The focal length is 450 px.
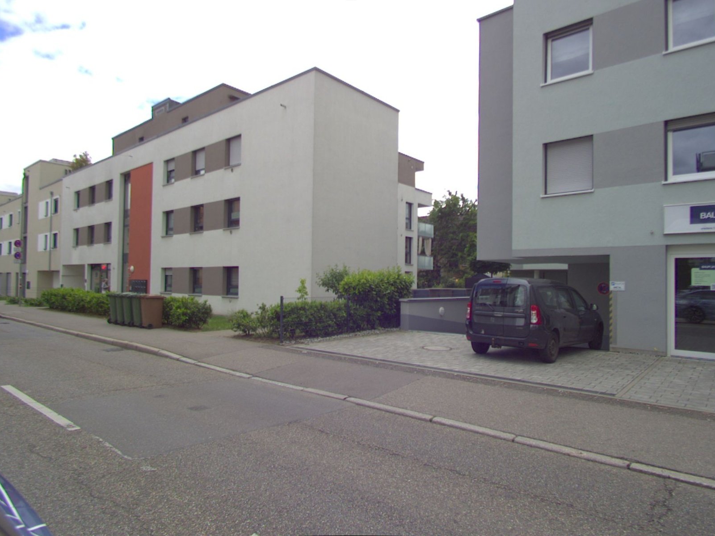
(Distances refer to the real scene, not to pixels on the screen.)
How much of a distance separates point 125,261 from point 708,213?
2934 centimetres

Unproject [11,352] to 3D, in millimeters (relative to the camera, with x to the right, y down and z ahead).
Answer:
(-7824, 1852, 10035)

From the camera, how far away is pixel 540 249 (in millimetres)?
11214

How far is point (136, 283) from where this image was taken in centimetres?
2619

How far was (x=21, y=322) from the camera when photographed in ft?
56.3

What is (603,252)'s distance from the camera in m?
10.3

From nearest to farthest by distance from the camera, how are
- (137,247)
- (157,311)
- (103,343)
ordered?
(103,343) < (157,311) < (137,247)

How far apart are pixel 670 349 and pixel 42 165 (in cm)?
4829

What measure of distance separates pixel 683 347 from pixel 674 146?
4180 mm

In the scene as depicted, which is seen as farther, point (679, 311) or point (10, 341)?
point (10, 341)

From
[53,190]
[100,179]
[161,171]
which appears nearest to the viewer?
[161,171]

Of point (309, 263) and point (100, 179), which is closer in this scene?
point (309, 263)

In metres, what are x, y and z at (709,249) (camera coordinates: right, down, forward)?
(7.26, -0.36, 9.24)

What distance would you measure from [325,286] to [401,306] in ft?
8.23

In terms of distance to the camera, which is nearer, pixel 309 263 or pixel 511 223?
pixel 511 223

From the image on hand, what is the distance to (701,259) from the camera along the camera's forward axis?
934cm

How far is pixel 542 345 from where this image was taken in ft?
27.1

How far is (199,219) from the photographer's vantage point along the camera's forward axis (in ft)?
76.1

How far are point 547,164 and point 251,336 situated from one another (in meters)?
8.79

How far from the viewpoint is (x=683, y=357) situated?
943 cm

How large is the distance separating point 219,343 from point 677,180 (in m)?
10.9

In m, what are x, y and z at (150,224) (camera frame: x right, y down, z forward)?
(-11.90, -2.40, 25.51)

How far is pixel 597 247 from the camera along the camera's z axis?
10.4 m
